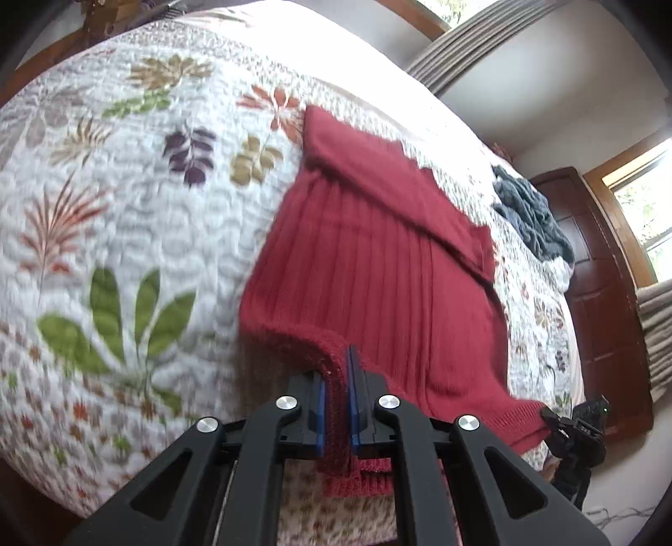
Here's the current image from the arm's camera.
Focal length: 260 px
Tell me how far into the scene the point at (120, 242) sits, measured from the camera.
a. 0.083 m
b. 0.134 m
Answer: b
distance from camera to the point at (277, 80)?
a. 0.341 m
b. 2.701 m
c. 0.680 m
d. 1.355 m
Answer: a
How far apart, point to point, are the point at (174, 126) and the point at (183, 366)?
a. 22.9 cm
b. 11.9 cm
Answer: a
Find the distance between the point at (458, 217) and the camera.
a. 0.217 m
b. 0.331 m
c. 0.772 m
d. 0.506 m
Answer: d
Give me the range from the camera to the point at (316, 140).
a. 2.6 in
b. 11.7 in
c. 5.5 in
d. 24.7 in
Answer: b
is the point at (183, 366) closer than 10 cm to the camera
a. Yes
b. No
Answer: b
